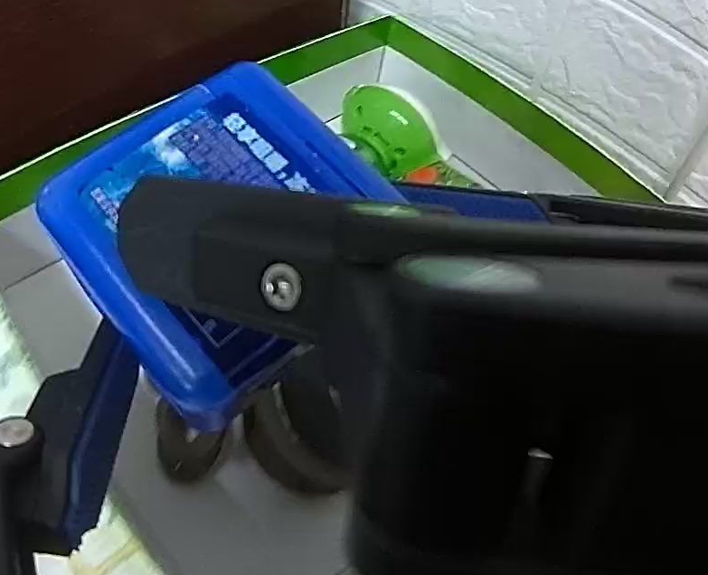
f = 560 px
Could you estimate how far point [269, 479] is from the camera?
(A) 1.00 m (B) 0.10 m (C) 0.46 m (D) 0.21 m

D

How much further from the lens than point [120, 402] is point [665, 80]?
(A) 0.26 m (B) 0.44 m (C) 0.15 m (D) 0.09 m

C

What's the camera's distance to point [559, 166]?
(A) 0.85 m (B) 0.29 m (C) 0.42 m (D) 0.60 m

B

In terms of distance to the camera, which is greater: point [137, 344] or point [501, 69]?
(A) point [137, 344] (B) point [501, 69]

B

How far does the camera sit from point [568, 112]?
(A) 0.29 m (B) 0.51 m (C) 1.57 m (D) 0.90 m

A

